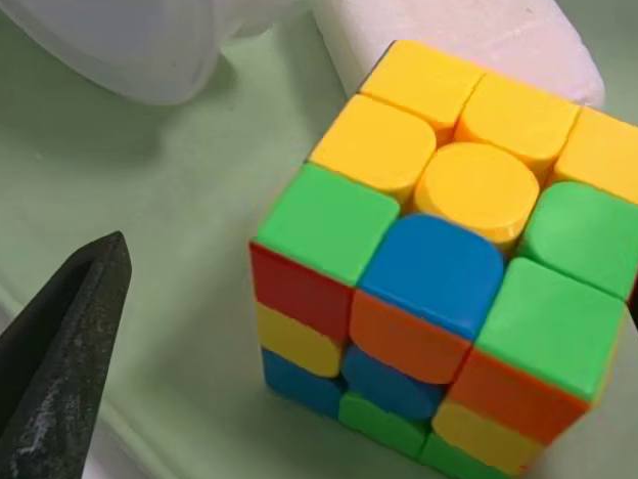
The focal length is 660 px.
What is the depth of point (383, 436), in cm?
13.7
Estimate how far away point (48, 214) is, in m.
0.171
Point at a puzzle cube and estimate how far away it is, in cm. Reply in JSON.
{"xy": [452, 240], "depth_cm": 10.0}
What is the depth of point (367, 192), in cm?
10.5
